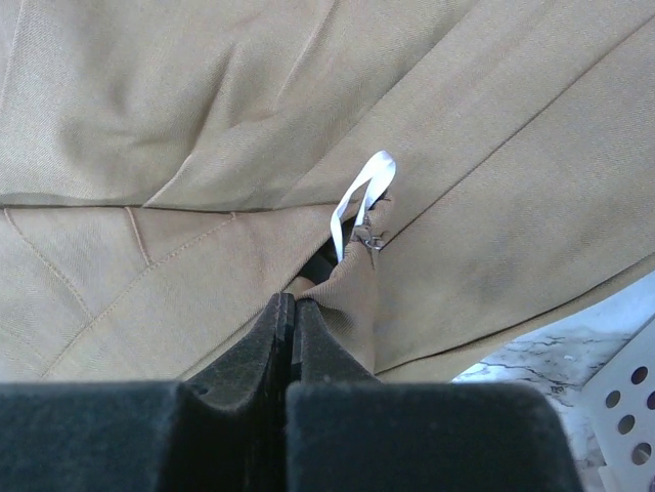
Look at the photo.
From where this photo was taken, how far away is pixel [369, 137]?
=> 18.0 centimeters
I'd like to know how much farther pixel [61, 372] is than pixel [567, 111] from where the camera is.
=> 6.5 centimeters
How far away does pixel [567, 345] sit from the point where this was shot?
=> 20.8 centimeters
At what distance from the camera does pixel [197, 52] appear?
=> 17.8 centimeters
Straight-line distance, pixel [305, 132] to pixel [61, 372]?
=> 18.1 centimeters
Depth of pixel [482, 48] from the viewer?
=> 16.6 centimeters
From the camera, how far is pixel [305, 132]?
=> 18.2 centimeters
